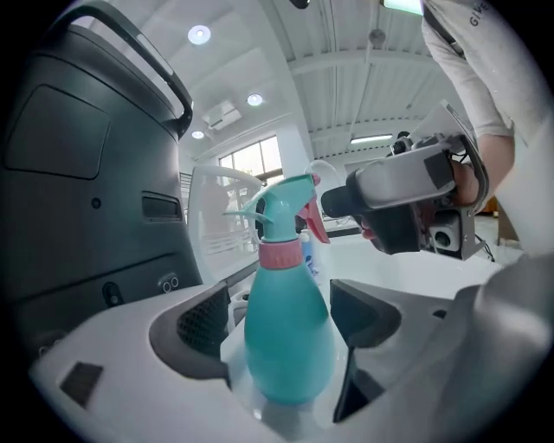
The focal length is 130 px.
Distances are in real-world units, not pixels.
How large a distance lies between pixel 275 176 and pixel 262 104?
275.4cm

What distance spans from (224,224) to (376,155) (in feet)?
17.733

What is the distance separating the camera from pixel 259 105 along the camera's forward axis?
3742 millimetres

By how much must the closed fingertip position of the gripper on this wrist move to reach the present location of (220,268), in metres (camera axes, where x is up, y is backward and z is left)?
(-0.156, -0.404, 0.257)

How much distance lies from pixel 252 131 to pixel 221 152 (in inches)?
74.17

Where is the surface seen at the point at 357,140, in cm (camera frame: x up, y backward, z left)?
(209.4, -281.7, -209.0)

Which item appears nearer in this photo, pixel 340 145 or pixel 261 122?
pixel 340 145

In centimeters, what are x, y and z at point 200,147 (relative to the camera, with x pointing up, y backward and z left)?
(329.4, -496.7, 354.2)

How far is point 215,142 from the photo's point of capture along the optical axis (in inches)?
189.81

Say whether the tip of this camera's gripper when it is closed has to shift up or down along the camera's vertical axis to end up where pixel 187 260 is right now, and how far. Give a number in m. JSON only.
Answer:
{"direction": "down", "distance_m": 0.052}

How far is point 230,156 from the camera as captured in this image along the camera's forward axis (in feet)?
17.963

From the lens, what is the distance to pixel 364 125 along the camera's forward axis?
8.137 ft

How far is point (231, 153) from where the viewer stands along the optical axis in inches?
213.66

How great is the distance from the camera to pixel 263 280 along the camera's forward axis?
0.073m

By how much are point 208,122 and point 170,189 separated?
574.0cm

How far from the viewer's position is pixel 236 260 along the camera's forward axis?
60.3cm

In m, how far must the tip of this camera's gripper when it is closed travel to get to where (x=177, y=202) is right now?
0.337

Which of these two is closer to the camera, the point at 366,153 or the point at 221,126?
the point at 366,153

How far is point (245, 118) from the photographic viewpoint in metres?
4.310

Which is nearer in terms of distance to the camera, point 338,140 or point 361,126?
point 361,126

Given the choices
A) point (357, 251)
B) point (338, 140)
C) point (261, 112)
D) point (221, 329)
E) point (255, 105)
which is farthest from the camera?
point (261, 112)

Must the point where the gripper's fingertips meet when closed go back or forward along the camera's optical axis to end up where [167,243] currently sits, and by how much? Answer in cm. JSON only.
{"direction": "forward", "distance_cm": 11.6}

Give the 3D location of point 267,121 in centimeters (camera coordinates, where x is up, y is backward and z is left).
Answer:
(359.8, -409.9, 38.6)

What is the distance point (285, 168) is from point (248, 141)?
2135 millimetres

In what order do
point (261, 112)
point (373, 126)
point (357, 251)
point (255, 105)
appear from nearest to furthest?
point (357, 251), point (373, 126), point (255, 105), point (261, 112)

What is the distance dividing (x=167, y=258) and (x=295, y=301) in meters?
0.285

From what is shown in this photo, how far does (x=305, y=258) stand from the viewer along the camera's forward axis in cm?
30.4
